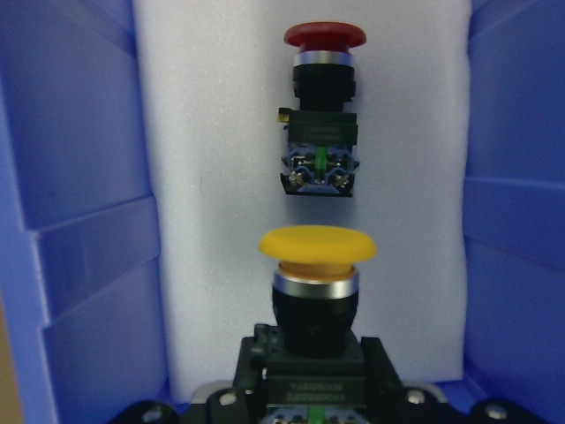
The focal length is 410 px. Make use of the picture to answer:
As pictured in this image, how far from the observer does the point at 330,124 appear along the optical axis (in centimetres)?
18.9

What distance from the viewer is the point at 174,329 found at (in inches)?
9.18

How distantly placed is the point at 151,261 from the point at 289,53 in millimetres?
132

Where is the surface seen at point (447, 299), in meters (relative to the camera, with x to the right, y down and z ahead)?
(0.092, 0.048, 0.231)

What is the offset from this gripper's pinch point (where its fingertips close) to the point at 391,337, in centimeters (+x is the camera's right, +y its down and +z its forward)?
(4.8, 1.3, 7.4)

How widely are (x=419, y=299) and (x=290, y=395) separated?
13.1cm

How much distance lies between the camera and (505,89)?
18.3cm

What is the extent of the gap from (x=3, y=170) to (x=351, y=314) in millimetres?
115

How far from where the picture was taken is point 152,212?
0.218 meters

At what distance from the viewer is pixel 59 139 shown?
141 millimetres

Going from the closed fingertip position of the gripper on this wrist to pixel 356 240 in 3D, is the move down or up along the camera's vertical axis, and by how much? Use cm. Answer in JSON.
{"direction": "up", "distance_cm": 4.8}

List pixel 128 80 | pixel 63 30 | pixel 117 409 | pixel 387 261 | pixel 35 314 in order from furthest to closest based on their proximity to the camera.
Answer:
pixel 387 261, pixel 128 80, pixel 117 409, pixel 63 30, pixel 35 314

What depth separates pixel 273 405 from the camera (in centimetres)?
10.9

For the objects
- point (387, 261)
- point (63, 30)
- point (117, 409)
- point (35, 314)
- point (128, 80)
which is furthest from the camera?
point (387, 261)

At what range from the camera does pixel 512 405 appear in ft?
0.350

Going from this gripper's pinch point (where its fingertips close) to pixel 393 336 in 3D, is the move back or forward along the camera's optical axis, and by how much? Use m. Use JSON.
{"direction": "forward", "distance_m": 0.074}

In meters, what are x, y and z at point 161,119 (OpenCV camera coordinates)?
(-0.065, -0.050, 0.218)

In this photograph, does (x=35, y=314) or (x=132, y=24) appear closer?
(x=35, y=314)

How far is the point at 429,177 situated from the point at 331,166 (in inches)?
2.48

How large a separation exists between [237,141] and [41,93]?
4.05 inches

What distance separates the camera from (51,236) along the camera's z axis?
0.426 ft

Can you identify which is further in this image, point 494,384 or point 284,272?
point 494,384

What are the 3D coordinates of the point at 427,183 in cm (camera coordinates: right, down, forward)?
(7.8, -1.7, 22.3)

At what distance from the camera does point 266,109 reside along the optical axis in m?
0.218

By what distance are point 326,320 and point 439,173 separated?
127 mm

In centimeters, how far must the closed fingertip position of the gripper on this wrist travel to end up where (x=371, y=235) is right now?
8.8
